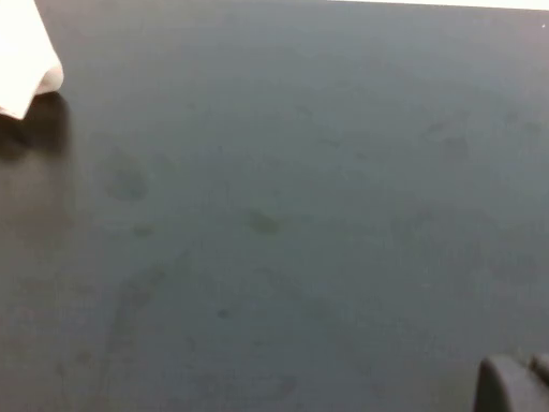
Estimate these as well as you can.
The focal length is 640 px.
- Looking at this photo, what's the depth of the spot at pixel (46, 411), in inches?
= 8.7
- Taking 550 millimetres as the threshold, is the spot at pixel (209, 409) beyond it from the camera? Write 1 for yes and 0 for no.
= 0
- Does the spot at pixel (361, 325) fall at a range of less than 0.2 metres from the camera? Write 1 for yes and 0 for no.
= 0
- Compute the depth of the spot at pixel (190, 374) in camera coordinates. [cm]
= 24.1
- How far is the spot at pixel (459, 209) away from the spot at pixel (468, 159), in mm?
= 47
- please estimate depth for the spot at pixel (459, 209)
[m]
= 0.333
